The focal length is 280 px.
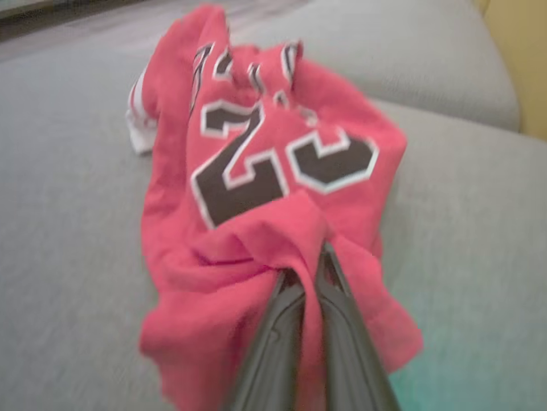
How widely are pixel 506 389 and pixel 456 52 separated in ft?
2.022

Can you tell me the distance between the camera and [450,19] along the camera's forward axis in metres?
0.703

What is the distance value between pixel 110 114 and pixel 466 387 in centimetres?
32.7

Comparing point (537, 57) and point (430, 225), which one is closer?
point (430, 225)

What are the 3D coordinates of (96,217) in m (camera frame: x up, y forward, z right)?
(-0.008, 0.184, -0.108)

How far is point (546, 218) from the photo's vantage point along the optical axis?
6.69 inches

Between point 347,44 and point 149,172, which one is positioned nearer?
point 149,172

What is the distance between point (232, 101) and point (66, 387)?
162 mm

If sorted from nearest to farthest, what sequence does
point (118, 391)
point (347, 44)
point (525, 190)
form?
point (118, 391), point (525, 190), point (347, 44)

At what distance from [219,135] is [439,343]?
153 millimetres

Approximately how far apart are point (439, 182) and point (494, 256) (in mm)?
67

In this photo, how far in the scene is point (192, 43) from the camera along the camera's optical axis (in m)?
0.228

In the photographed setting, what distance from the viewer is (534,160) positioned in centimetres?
22.6

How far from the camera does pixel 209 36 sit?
224 millimetres

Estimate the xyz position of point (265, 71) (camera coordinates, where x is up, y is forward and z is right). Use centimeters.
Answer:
(8.6, 19.0, -0.4)

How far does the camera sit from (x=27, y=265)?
0.164 meters

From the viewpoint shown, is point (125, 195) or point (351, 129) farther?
point (125, 195)

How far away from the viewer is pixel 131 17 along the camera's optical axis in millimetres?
2084

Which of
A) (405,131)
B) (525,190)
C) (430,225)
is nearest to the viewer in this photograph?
(430,225)

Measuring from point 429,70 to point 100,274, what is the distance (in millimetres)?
540

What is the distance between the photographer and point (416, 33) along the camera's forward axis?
1.852ft

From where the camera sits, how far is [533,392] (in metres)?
0.100

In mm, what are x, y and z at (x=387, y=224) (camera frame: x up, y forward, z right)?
(-12, 167, 70)
